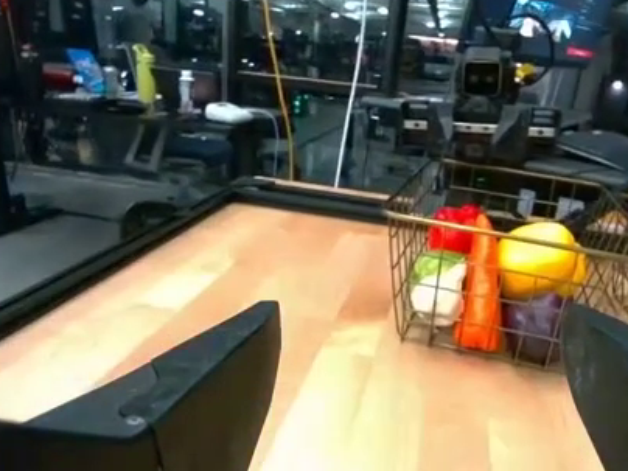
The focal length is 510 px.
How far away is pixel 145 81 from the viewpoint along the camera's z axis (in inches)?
105.18

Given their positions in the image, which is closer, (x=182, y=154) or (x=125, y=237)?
(x=125, y=237)

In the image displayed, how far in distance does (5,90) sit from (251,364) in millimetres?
2976

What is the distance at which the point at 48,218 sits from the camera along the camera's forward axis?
2954mm

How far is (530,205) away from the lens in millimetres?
688

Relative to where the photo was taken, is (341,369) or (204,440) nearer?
(204,440)

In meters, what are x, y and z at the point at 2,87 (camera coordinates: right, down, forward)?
(-1.468, -0.702, 2.583)

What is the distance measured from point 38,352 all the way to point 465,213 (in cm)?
41.0

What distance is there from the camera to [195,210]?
2.251 feet

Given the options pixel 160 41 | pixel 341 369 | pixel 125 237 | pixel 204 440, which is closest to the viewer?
pixel 204 440

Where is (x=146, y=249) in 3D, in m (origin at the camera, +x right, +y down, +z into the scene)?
(-0.179, 0.015, 0.574)

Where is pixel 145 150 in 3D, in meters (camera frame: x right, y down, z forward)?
(-1.068, -0.549, 3.391)

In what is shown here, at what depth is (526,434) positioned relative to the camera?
32.0 cm

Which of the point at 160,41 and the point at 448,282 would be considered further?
the point at 160,41

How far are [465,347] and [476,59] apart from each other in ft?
1.068

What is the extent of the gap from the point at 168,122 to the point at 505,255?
87.68 inches

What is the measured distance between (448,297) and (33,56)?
2.746 m

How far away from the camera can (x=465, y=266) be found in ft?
1.479

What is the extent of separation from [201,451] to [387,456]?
0.845ft

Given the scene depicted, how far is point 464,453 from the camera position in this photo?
304mm

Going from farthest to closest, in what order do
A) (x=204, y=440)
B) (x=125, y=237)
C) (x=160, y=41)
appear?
1. (x=160, y=41)
2. (x=125, y=237)
3. (x=204, y=440)

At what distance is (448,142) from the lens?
53.6 cm

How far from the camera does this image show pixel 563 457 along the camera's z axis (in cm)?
30.1
